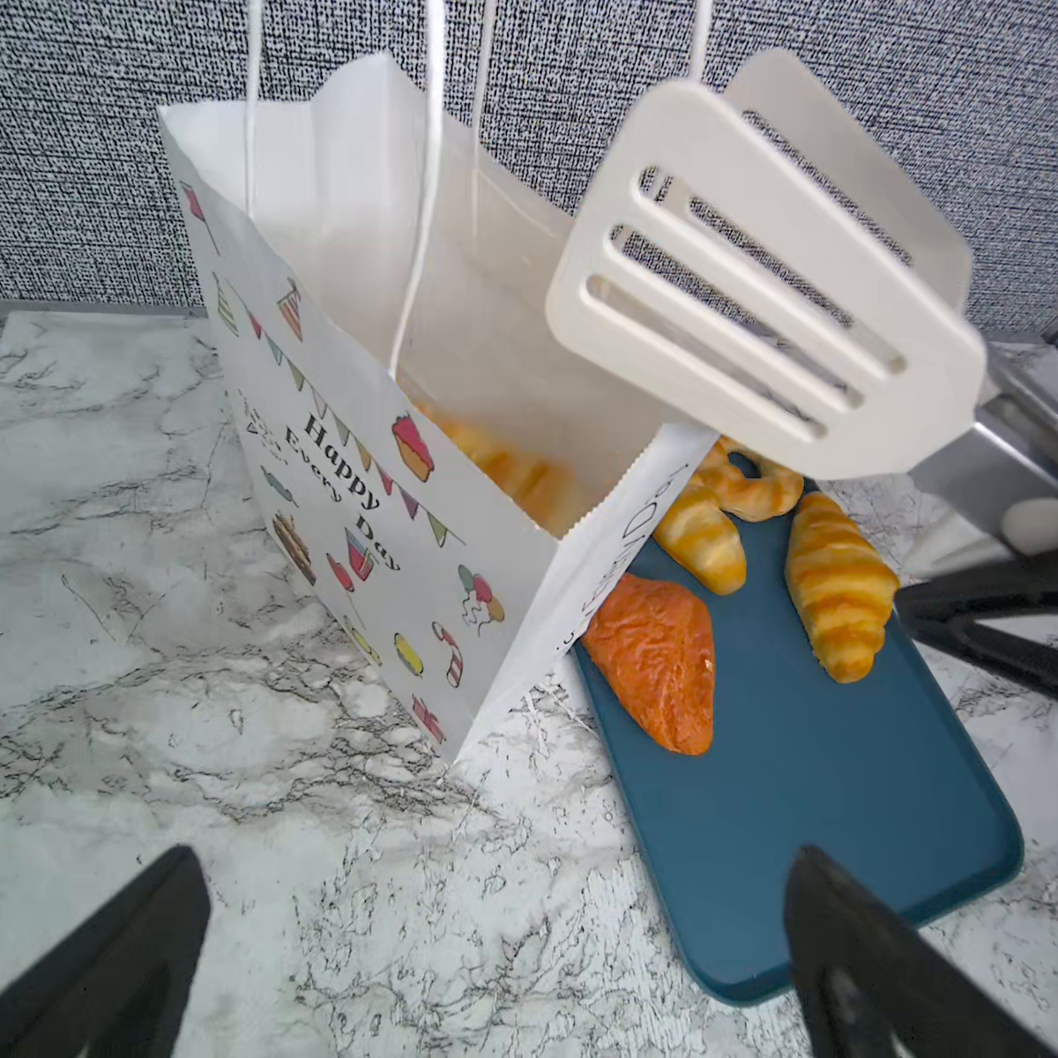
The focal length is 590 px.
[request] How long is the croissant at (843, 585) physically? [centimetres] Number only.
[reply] 13.4
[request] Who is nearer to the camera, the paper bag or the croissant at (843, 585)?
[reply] paper bag
